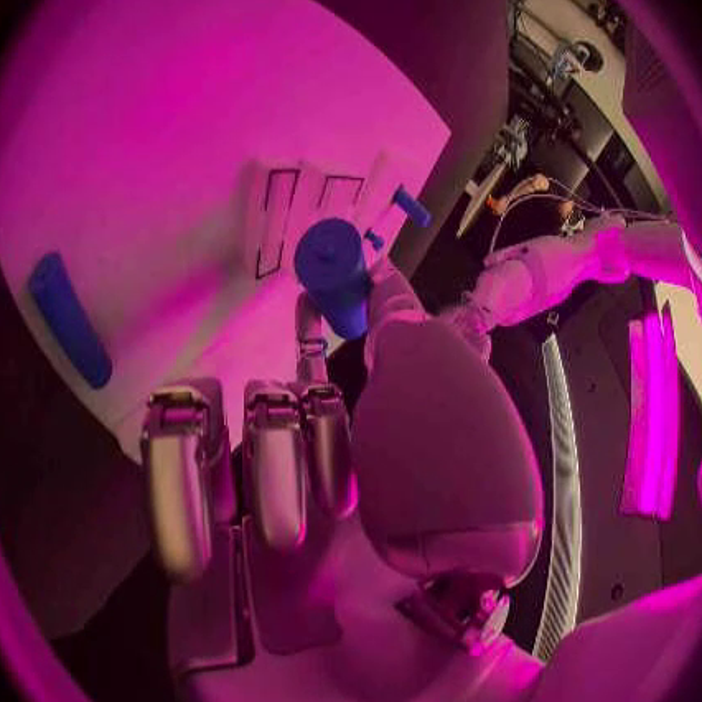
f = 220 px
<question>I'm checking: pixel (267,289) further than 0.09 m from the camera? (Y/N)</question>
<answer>Y</answer>
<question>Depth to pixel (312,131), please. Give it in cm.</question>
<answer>about 9.8 cm</answer>
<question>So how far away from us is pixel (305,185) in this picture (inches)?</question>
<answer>about 4.1 in</answer>
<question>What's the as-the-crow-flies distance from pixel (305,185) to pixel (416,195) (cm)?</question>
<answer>about 23.0 cm</answer>
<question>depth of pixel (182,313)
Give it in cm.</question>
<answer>about 10.4 cm</answer>
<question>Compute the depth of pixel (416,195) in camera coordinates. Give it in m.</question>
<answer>about 0.274 m</answer>
